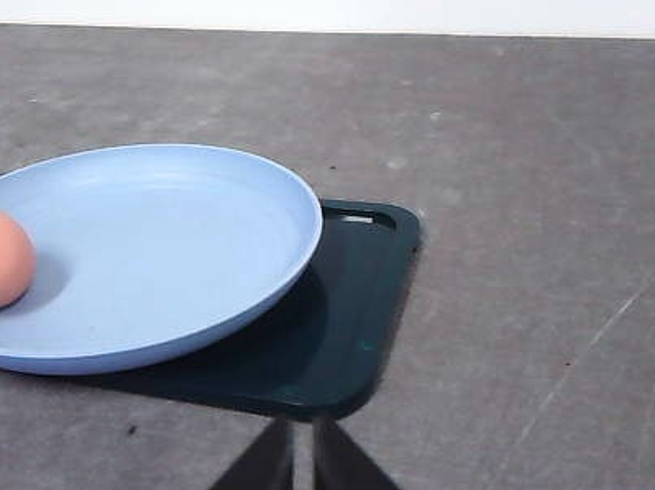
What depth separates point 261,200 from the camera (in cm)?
40.0

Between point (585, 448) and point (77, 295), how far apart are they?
0.23m

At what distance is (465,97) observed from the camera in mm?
565

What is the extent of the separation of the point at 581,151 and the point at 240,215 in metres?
0.23

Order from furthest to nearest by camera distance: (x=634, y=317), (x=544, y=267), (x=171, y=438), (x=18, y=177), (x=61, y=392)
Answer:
(x=18, y=177), (x=544, y=267), (x=634, y=317), (x=61, y=392), (x=171, y=438)

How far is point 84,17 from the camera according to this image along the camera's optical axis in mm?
755

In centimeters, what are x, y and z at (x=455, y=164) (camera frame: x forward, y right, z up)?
(47.0, 8.0, 5.0)

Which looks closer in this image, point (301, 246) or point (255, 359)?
point (255, 359)

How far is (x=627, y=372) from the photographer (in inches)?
12.02

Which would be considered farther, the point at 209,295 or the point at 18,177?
the point at 18,177

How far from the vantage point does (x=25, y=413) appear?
11.50 inches

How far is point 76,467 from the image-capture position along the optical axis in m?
0.27

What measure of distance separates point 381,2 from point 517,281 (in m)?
0.41

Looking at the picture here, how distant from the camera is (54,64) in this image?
0.66 metres

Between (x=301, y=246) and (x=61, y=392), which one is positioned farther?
(x=301, y=246)

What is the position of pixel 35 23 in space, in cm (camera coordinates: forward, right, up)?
(76.9, -30.4, 23.0)

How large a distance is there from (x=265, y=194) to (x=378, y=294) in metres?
0.10

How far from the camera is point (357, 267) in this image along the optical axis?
0.37 meters

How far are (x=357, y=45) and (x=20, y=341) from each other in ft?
1.50

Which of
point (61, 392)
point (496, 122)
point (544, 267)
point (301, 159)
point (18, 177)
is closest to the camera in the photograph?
point (61, 392)

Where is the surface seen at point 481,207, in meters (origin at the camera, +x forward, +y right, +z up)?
(0.422, 0.087, 0.021)

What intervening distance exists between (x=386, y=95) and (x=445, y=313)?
275 mm

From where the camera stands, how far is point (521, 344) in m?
0.32
